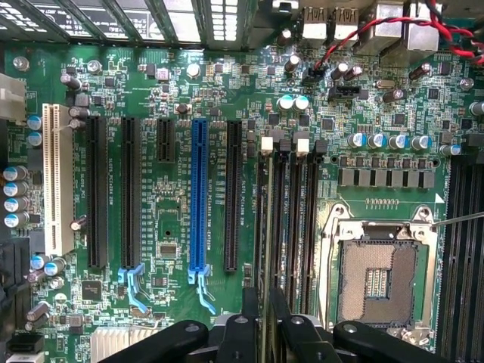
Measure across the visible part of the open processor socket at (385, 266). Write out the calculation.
True span ~ 7.8 cm
Opposite edges: (321, 266), (435, 267)
Span in pixels = sqrt((435 - 321)**2 + (267 - 266)**2) = 114 px
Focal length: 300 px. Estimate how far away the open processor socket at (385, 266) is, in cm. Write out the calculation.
Depth = focal length * true span / span in pixels = 300 * 7.8 / 114 = 20.5 cm
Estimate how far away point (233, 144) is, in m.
0.18
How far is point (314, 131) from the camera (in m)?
0.19
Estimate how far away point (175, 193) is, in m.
0.19
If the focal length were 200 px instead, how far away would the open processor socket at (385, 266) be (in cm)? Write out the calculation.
Depth = focal length * true span / span in pixels = 200 * 7.8 / 114 = 13.7 cm
